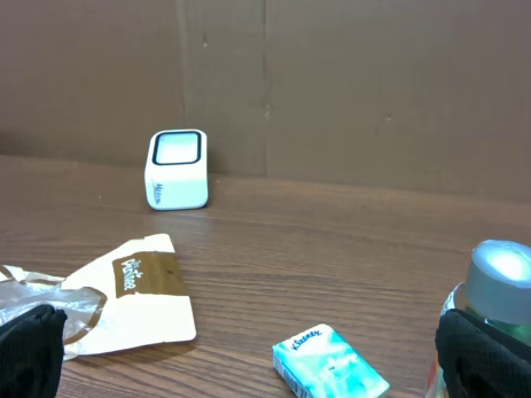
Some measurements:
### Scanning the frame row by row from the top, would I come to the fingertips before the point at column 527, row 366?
yes

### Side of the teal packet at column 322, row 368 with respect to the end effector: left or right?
right

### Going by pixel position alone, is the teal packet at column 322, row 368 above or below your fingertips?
below

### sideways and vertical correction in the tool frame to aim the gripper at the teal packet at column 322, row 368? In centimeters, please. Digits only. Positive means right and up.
4.5, -15.6

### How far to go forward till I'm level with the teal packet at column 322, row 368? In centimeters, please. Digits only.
11.7

